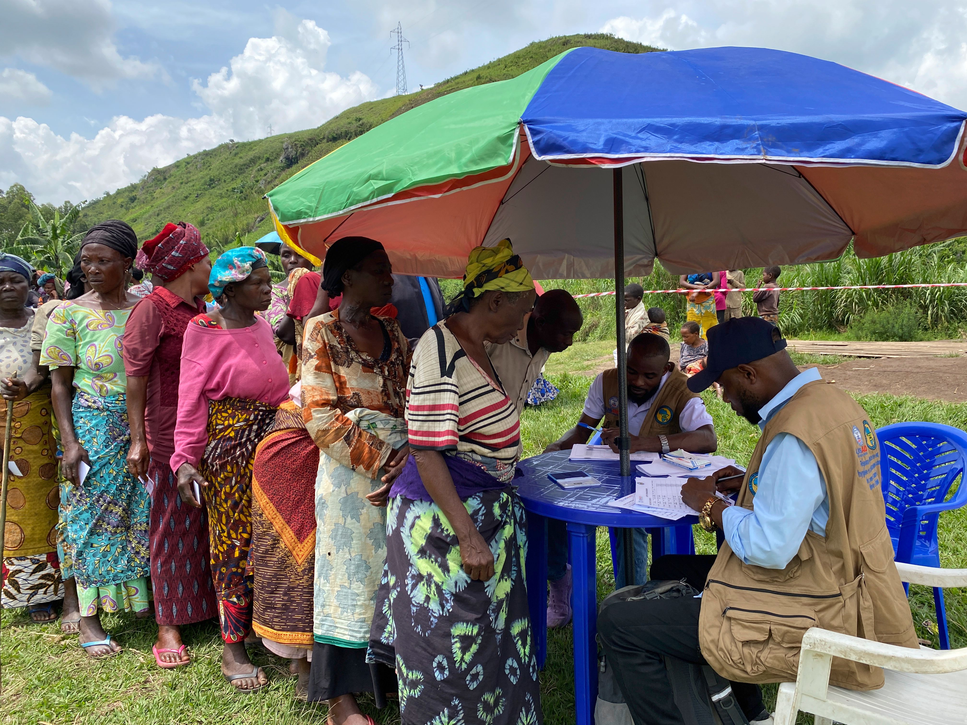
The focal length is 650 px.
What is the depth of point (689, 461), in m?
3.004
